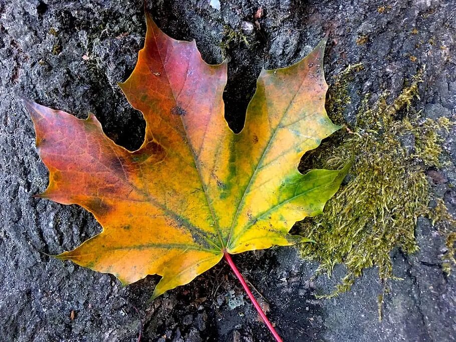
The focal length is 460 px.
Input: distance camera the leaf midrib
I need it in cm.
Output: 19.1
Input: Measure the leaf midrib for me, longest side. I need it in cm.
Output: 10.0
